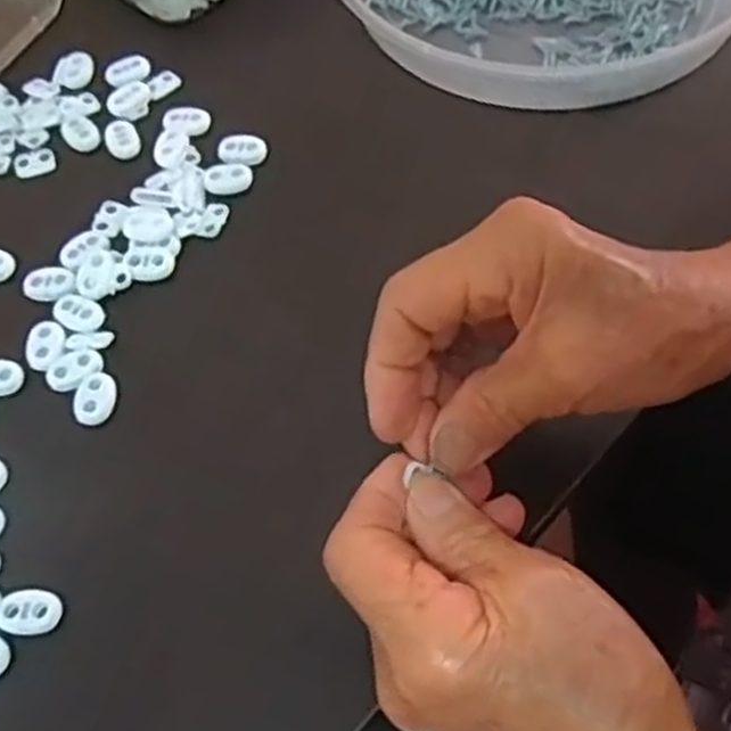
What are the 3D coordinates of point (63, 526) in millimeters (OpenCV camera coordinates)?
(-116, 63, 356)

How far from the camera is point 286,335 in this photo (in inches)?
16.41

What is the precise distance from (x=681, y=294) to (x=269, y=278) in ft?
0.695

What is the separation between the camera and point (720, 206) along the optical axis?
424 mm

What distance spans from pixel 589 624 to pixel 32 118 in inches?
14.73

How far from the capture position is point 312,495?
0.403 meters

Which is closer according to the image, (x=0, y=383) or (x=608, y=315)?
(x=608, y=315)

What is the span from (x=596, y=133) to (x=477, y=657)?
0.291 metres

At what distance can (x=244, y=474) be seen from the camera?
15.65 inches

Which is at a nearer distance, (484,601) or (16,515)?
(484,601)

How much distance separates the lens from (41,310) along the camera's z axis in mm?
396

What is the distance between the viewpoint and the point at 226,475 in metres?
0.394

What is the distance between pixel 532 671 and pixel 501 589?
23 mm

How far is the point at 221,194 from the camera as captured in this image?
0.425 meters

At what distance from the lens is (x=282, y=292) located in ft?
1.372

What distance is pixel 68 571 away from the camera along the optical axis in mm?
348

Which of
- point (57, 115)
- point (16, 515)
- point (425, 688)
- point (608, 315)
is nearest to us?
point (425, 688)

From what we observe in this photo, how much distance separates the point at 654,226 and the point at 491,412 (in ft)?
0.686

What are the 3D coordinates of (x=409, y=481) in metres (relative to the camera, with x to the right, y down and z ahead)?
(0.015, 0.037, 0.281)

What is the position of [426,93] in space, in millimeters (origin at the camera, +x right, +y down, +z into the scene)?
(32, -136, 454)

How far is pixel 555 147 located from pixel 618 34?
7.3 cm

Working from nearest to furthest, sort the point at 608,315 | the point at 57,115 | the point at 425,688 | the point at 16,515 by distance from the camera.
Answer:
the point at 425,688, the point at 608,315, the point at 16,515, the point at 57,115

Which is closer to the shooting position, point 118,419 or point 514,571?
point 514,571
